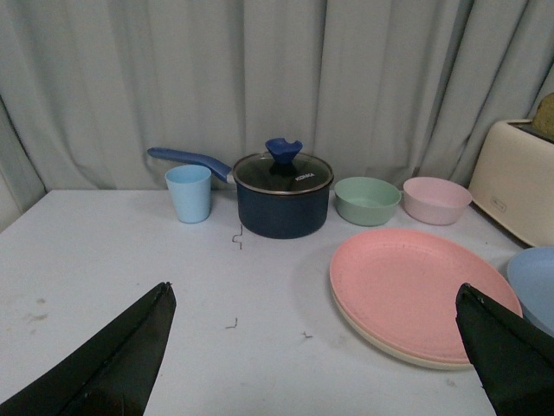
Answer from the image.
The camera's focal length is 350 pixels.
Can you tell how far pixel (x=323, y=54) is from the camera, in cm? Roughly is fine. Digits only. 55
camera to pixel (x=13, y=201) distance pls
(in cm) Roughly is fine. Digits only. 61
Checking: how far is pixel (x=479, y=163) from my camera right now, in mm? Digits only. 661
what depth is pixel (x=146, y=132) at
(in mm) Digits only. 622
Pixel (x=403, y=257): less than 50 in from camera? yes
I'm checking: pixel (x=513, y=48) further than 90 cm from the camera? no
